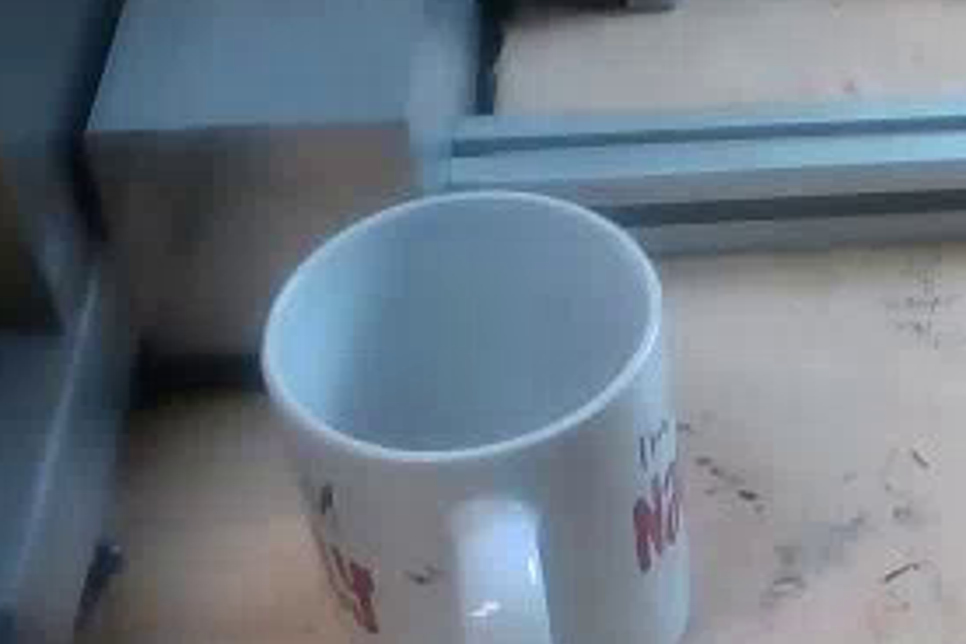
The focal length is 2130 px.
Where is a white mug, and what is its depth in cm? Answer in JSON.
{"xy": [467, 351], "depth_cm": 48.0}
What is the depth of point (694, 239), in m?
0.587
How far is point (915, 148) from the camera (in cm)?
58.3
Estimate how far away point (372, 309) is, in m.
0.457
